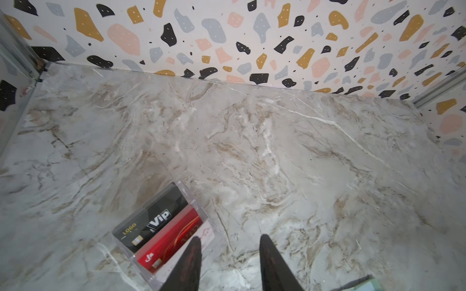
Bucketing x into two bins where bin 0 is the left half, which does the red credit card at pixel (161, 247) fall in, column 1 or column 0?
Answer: column 0
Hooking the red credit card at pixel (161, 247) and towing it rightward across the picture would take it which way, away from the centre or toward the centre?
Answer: toward the centre
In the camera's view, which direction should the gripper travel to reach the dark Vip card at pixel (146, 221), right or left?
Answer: left
